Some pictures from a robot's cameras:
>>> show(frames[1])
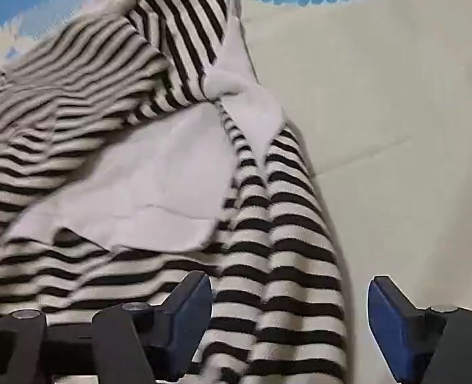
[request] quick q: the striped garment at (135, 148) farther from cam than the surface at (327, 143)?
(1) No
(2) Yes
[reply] 2
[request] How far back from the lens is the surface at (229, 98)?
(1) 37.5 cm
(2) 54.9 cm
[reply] 1
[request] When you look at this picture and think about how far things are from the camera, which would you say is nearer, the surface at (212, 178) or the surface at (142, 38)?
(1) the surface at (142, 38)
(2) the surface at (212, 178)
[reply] 2
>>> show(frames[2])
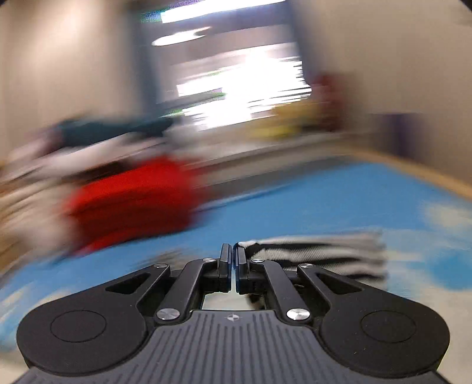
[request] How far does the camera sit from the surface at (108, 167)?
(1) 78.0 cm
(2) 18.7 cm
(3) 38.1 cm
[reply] 1
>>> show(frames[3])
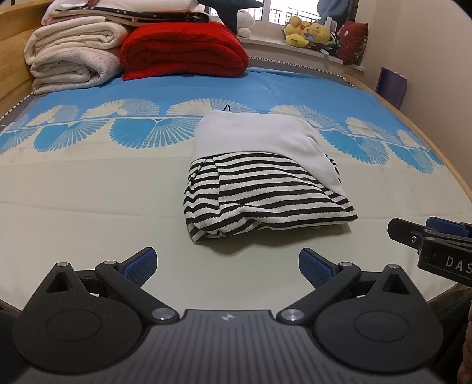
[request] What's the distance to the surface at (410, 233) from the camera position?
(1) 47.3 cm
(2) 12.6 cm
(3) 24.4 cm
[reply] 2
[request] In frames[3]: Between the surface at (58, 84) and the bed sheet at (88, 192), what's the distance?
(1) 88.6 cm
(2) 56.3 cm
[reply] 1
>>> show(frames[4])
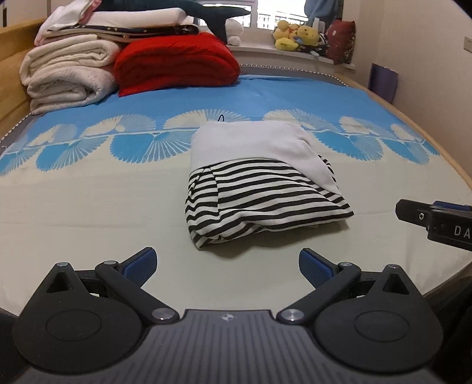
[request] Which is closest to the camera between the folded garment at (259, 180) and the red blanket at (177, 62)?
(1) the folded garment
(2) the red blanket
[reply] 1
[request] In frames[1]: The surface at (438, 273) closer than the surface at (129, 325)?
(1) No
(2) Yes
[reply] 1
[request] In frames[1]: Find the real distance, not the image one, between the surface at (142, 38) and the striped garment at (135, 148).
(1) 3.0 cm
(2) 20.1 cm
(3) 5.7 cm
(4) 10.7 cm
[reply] 4
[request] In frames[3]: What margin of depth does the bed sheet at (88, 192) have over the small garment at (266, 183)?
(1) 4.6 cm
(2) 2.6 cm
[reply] 1
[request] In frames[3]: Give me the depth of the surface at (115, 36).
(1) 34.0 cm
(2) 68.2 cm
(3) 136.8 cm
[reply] 2
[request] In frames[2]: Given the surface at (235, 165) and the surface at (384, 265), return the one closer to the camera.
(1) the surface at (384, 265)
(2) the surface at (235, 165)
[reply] 1
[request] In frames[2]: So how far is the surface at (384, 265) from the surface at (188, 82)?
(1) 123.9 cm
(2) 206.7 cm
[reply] 2
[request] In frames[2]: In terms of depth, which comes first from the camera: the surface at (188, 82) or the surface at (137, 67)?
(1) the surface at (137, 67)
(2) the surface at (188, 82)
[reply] 1
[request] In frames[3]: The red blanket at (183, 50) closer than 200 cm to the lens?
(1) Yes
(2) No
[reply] 1
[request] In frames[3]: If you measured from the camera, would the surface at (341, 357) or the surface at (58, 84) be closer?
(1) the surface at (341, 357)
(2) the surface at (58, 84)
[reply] 1
